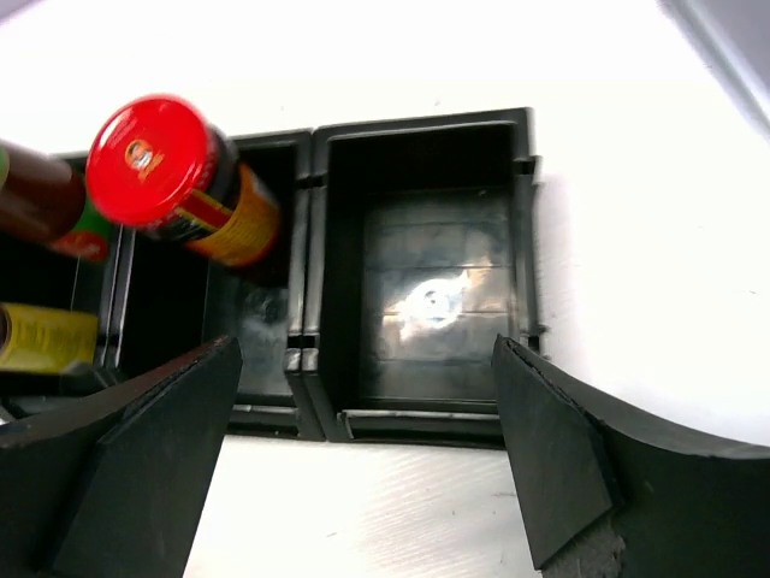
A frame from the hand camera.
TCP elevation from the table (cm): 16.5
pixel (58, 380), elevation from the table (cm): 1.6
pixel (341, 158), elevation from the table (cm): 6.7
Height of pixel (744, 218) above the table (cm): 0.0
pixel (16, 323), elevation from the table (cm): 9.5
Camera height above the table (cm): 31.0
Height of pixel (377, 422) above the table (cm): 4.4
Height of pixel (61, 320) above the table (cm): 6.7
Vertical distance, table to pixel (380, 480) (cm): 0.0
